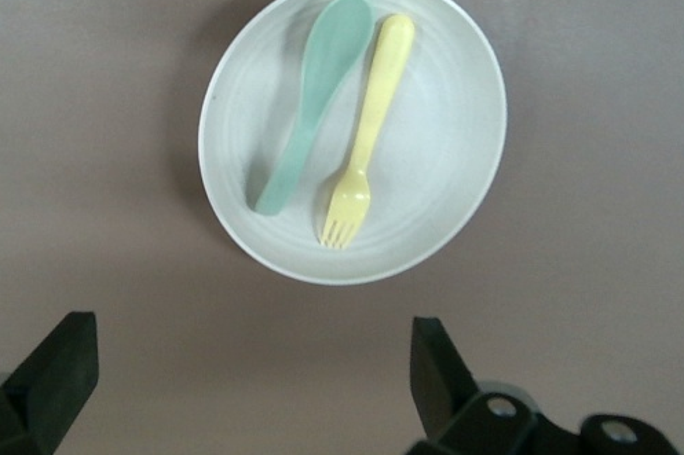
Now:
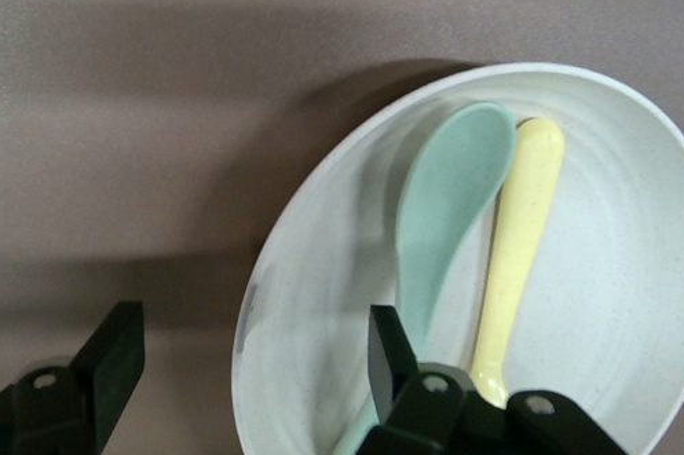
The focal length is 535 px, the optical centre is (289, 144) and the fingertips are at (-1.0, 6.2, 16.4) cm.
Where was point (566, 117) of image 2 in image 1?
[418, 16]
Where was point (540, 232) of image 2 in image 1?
[394, 86]
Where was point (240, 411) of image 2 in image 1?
[202, 160]
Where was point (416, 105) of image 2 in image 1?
out of view
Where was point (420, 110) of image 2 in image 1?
out of view
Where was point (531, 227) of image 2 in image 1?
[388, 81]
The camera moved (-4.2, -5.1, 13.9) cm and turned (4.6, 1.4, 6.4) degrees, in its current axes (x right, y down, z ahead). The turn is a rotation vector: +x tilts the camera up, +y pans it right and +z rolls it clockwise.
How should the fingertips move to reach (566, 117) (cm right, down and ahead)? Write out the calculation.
In image 1: (418, 16)
Lens distortion: small
Without the rotation = (418, 16) rotated by (-4.6, -1.4, -6.4) degrees = (390, 49)
Shift in x = 390 - 566 = -176 px
Pixels from centre = 390 - 289 = 101 px
Depth = (focal length * move right - pixels from centre * move ahead) / shift = (535 * (-4.2) - 101 * 13.9) / (-176) = (-2247 - 1403.9) / (-176) = -3650.9 / (-176) = 20.7 cm
Right of the camera = (x - centre x) * depth / focal length = (566 - 289) * 20.7 / 535 = 10.7 cm
Down from the camera = (y - centre y) * depth / focal length = (117 - 144) * 20.7 / 535 = -1.0 cm
Offset = (right, down, depth) - fingertips = (10.7, -1.0, 20.7) - (-1.0, 6.2, 16.4) = (11.7, -7.2, 4.3) cm
Between the fingers? no
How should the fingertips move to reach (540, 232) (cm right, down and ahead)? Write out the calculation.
In image 1: (394, 86)
Lens distortion: small
Without the rotation = (394, 86) rotated by (-4.6, -1.4, -6.4) degrees = (375, 119)
Shift in x = 375 - 540 = -165 px
Pixels from centre = 375 - 289 = 86 px
Depth = (focal length * move right - pixels from centre * move ahead) / shift = (535 * (-4.2) - 86 * 13.9) / (-165) = (-2247 - 1195.4) / (-165) = -3442.4 / (-165) = 20.9 cm
Right of the camera = (x - centre x) * depth / focal length = (540 - 289) * 20.9 / 535 = 9.8 cm
Down from the camera = (y - centre y) * depth / focal length = (232 - 144) * 20.9 / 535 = 3.4 cm
Offset = (right, down, depth) - fingertips = (9.8, 3.4, 20.9) - (-1.0, 6.2, 16.4) = (10.8, -2.8, 4.5) cm
Between the fingers? no
